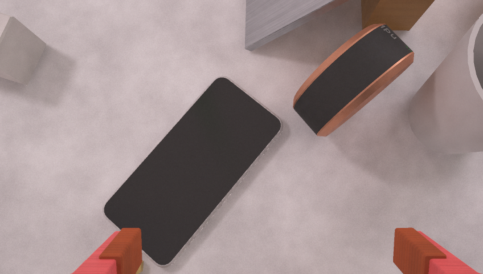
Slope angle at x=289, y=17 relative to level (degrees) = 51
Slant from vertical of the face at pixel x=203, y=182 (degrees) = 90
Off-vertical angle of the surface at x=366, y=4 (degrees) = 0
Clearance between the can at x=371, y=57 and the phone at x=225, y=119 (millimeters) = 17
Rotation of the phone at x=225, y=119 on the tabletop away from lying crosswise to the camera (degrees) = 50
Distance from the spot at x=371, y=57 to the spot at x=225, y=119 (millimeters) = 123
